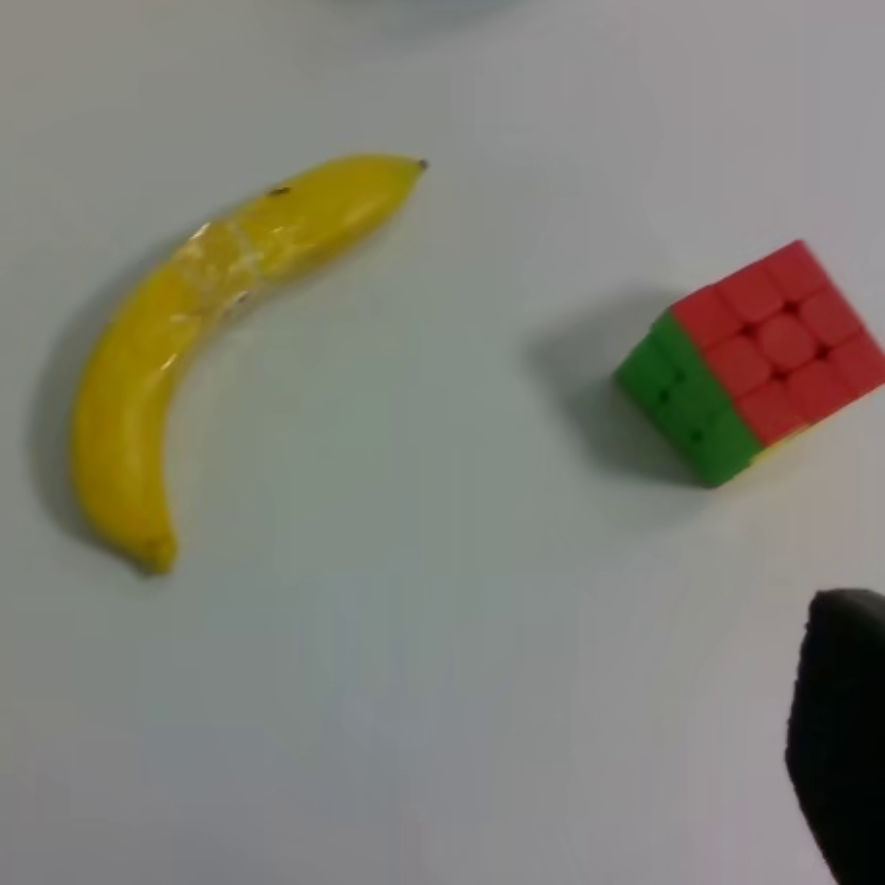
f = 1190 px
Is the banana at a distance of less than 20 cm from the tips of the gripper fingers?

No.

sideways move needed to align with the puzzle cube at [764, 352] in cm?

right: 15.9

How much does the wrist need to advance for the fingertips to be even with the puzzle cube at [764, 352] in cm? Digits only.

26.2

